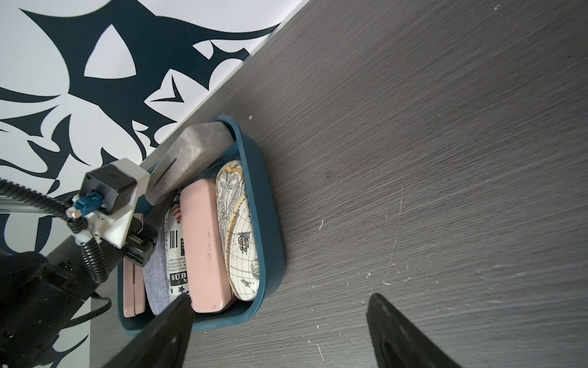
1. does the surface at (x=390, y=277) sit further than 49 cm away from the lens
No
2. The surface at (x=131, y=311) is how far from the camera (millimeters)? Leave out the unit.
332
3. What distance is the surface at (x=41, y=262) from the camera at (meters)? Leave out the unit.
0.202
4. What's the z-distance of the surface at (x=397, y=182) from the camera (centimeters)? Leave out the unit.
22.3
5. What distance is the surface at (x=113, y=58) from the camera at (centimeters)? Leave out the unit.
35.1
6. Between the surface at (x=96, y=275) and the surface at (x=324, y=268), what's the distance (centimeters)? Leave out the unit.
25.0
